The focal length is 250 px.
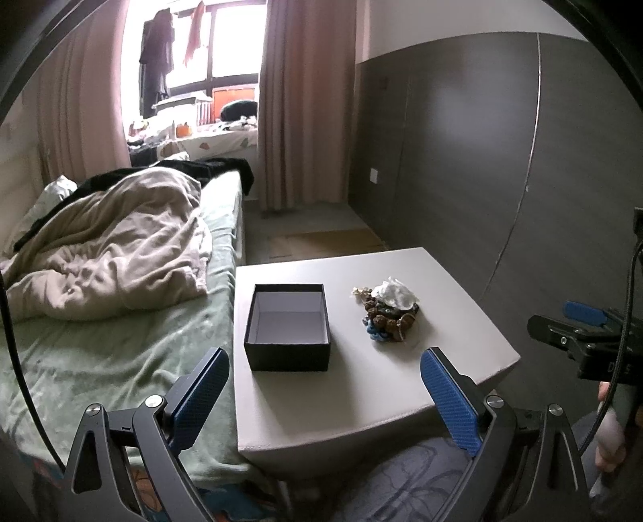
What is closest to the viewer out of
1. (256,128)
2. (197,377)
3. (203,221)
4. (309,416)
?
(197,377)

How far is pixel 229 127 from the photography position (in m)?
1.45

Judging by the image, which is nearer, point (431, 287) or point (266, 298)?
point (266, 298)

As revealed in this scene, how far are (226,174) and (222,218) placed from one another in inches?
23.02

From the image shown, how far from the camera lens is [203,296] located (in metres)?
0.42

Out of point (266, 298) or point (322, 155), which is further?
point (322, 155)

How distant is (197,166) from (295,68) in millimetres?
925

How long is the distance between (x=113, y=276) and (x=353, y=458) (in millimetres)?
510

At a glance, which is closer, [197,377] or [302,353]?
[197,377]

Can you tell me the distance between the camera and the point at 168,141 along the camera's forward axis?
133.1 centimetres

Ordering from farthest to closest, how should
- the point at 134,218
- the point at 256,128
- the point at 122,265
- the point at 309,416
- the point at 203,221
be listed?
1. the point at 256,128
2. the point at 203,221
3. the point at 134,218
4. the point at 122,265
5. the point at 309,416

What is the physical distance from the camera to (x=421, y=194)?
1.05 meters

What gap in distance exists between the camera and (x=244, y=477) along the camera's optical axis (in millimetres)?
208

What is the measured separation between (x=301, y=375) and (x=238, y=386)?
8.3cm

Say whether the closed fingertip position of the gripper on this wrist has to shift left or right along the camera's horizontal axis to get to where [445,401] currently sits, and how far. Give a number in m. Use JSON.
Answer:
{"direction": "right", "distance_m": 0.048}

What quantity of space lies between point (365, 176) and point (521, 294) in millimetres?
1283

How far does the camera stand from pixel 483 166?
2.172 feet

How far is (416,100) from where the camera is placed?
2.916 ft

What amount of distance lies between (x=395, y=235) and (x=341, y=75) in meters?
1.15

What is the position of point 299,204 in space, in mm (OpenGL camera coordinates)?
(-182, 562, -1807)

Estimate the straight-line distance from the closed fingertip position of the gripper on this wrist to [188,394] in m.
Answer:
0.08

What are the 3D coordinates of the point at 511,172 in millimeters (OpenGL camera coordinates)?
(589, 333, -555)

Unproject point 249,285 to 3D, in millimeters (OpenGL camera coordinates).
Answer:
(-137, -13, -449)

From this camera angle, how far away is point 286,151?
1.50 meters

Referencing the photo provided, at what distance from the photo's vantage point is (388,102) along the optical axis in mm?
1112

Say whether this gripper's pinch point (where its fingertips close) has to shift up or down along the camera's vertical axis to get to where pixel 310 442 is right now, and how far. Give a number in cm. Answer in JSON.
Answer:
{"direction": "down", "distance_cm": 14.7}

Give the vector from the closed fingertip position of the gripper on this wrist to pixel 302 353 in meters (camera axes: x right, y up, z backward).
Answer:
(-0.025, -0.054, -0.156)
